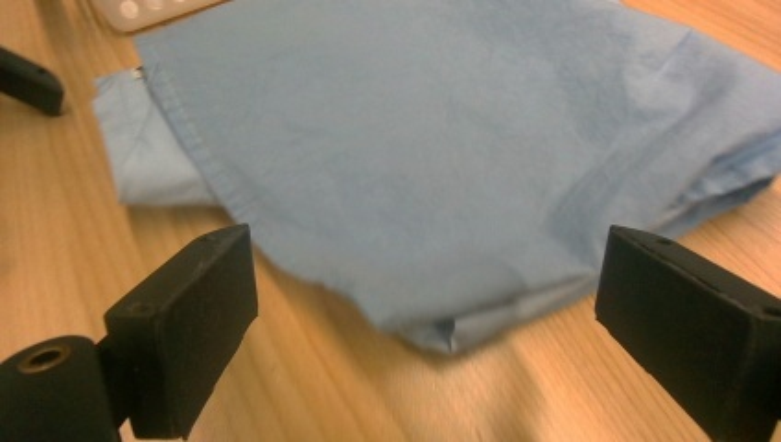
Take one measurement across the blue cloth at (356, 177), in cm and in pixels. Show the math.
True size: about 23.4 cm
Edge pixels: (115, 177), (772, 177)
Apparent size = 772 - 115 = 657 px
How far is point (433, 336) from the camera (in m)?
0.13
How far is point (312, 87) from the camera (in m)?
0.19
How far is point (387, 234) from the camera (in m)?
0.15
